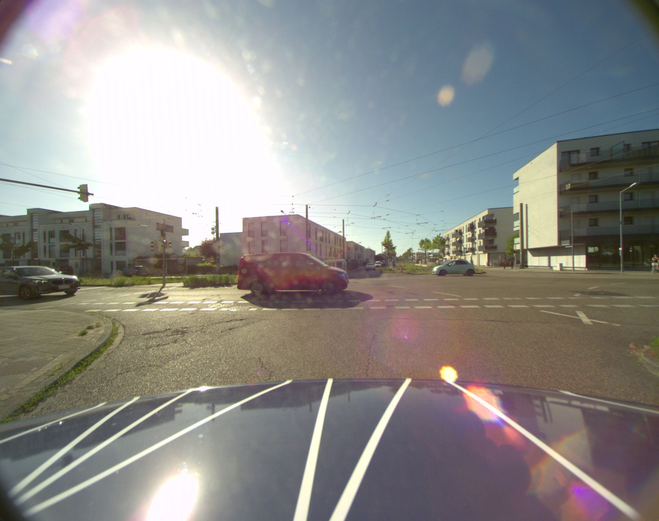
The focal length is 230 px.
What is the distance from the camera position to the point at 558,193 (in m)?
29.5

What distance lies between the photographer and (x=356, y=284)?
14.1 m

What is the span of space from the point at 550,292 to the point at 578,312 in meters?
4.00

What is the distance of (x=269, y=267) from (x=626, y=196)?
42310 mm

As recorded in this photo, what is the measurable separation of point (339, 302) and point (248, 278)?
4.36 m

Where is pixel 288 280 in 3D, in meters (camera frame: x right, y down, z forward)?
(-1.87, 0.79, 10.20)

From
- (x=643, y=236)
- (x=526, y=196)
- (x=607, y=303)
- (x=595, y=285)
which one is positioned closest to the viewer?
(x=607, y=303)

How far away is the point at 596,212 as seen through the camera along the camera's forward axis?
1065 inches

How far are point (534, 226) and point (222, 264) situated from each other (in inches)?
1934

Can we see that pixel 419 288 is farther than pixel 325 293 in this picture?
Yes

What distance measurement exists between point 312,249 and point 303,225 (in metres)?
5.34

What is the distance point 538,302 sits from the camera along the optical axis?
7834mm

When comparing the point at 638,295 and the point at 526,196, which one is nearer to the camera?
the point at 638,295

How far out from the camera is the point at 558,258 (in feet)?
106

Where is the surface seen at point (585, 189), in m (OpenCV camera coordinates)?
(29.98, -8.69, 27.24)

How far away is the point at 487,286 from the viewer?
1153 centimetres

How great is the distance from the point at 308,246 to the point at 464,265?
802 inches

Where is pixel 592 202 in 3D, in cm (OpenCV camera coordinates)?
(3203, -745, 2837)

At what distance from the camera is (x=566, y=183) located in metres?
28.9

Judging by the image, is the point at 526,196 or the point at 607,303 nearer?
the point at 607,303

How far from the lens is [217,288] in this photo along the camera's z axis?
47.4 feet

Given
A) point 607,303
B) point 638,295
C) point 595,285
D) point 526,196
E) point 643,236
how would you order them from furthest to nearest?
point 526,196
point 643,236
point 595,285
point 638,295
point 607,303

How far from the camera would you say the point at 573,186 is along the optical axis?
90.3 ft
